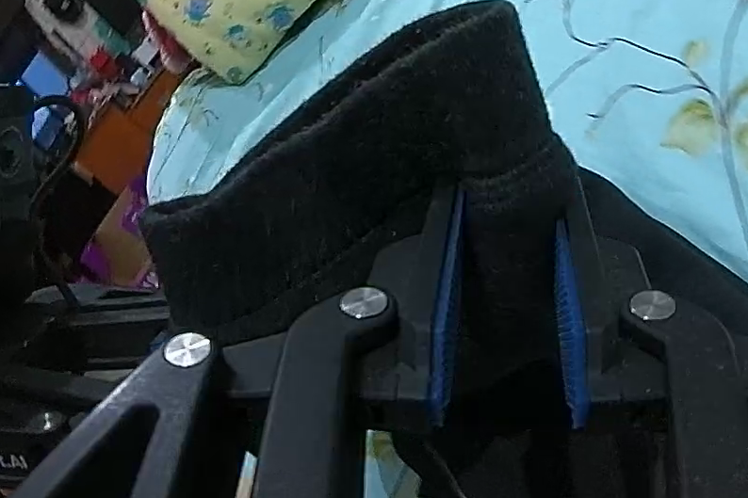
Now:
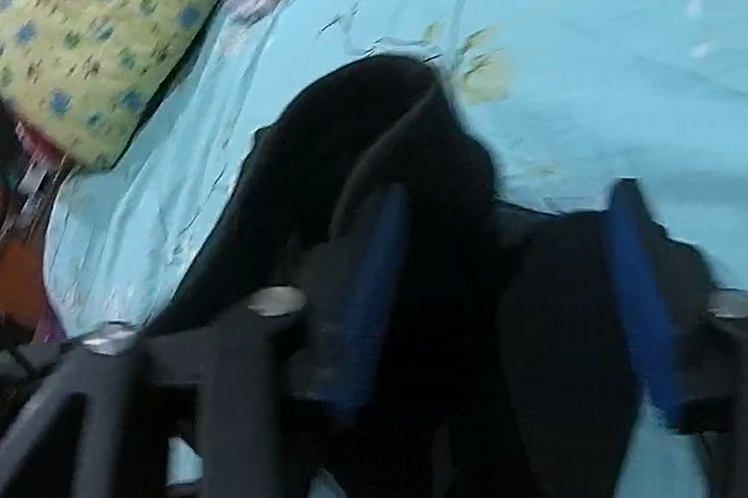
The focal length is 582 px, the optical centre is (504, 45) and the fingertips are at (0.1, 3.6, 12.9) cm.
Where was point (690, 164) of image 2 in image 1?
out of view
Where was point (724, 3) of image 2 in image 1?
out of view
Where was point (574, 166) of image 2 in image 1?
out of view
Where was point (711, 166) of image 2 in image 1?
out of view
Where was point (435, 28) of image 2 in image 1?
[698, 49]
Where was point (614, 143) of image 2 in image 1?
out of view
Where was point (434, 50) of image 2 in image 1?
[696, 77]
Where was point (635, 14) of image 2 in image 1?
out of view
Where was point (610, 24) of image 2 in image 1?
out of view
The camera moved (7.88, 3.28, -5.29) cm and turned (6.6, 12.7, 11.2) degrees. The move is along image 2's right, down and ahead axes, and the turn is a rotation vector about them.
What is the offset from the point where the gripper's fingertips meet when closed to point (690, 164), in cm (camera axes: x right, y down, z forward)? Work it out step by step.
Same point in image 1: out of view, so can't triangulate
Depth by eye ≈ 17.9 cm
Right of the camera ≈ 6.0 cm
Down from the camera ≈ 3.9 cm
Offset = (right, down, depth) - fingertips = (6.0, 3.9, 17.9) - (0.1, 3.6, 12.9) = (5.9, 0.3, 5.0) cm
Is that point where the fingertips would close? no
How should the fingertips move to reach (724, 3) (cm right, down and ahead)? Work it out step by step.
Same point in image 1: out of view, so can't triangulate
Depth by eye ≈ 21.2 cm
Right of the camera ≈ 8.5 cm
Down from the camera ≈ -1.6 cm
Offset = (right, down, depth) - fingertips = (8.5, -1.6, 21.2) - (0.1, 3.6, 12.9) = (8.4, -5.2, 8.3) cm
Is that point where the fingertips would close? no
